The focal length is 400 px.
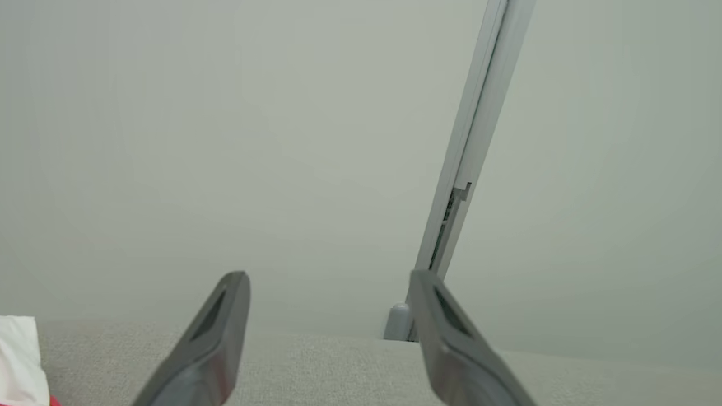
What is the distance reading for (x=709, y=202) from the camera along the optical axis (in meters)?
0.831

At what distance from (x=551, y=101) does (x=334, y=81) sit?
372 mm

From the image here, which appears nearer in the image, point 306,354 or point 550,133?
point 306,354

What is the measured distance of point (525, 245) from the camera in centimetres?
80.6

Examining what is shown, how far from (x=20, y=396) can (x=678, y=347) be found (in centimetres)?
124.2

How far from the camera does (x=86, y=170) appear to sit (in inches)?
25.57

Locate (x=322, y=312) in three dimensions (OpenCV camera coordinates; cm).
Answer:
(-7.8, 22.1, 79.4)

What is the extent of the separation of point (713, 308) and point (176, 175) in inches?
47.02

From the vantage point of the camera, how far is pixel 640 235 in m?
0.835

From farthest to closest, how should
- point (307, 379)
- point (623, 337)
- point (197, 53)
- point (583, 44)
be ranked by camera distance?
point (623, 337)
point (583, 44)
point (197, 53)
point (307, 379)

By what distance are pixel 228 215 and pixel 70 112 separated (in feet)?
0.947

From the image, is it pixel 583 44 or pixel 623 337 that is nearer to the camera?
pixel 583 44

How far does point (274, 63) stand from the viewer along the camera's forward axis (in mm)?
646

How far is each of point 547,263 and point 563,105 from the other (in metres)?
0.307

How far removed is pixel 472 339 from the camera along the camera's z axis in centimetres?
8.0

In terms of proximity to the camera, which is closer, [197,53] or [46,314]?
[197,53]

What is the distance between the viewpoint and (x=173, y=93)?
636 millimetres

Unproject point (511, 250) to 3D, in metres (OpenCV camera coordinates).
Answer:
(0.297, 0.095, 0.805)

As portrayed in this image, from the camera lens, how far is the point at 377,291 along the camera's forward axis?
0.795m

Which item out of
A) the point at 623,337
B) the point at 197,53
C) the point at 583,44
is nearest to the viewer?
the point at 197,53

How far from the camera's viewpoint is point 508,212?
0.779m

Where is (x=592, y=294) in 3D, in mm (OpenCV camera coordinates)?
(496, 196, 865)

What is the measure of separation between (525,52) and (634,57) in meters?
0.196
